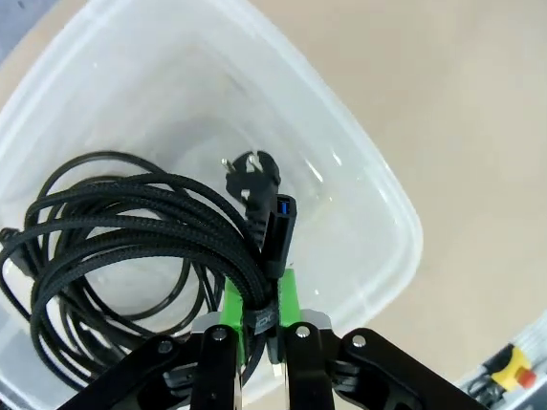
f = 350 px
Operator: Depth difference? the spot at (392, 113) vs. the spot at (121, 79). [cm] Format: JSON
Robot: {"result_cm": 5.2}
Operator: Work out how far the spot at (488, 264) is from the spot at (214, 106). [cm] Format: JSON
Robot: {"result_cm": 31.5}
Operator: am i right that the spot at (448, 63) is further from camera than the spot at (488, 264)
Format: JSON
Robot: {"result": false}
Operator: What distance separates the spot at (426, 170) from the camera (cm)? Format: JSON
Robot: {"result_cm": 28.0}
Operator: If I'm looking through this camera, how far away is the spot at (454, 39) (cm)? Format: JSON
Robot: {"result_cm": 24.5}
Operator: So how far is the spot at (121, 79) from the spot at (454, 39) (cm)? Format: JSON
Robot: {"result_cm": 26.7}
